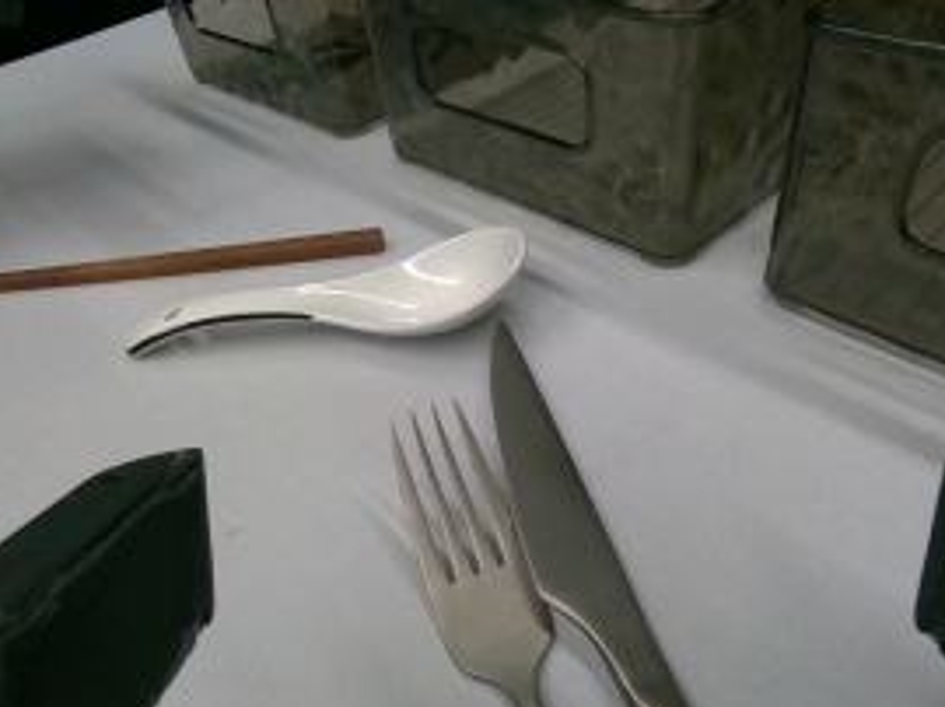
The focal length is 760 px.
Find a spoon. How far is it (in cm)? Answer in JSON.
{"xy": [428, 292], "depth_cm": 23.0}
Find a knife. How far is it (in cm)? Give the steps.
Pixel: (586, 589)
Edges: (565, 611), (628, 581)
Apparent size = sqrt((628 - 565)^2 + (611 - 581)^2) = 70 px
Physical size ≈ 1.5 cm
Depth = focal length * physical size / apparent size = 760 * 1.5 / 70 = 16.3 cm
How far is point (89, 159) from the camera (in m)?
0.37
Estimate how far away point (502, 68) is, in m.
0.25
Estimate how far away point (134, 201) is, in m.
0.33
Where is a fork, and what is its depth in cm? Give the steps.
Pixel: (495, 621)
Edges: (445, 647), (544, 611)
Apparent size = sqrt((544 - 445)^2 + (647 - 611)^2) = 105 px
Physical size ≈ 2.2 cm
Depth = focal length * physical size / apparent size = 760 * 2.2 / 105 = 15.9 cm
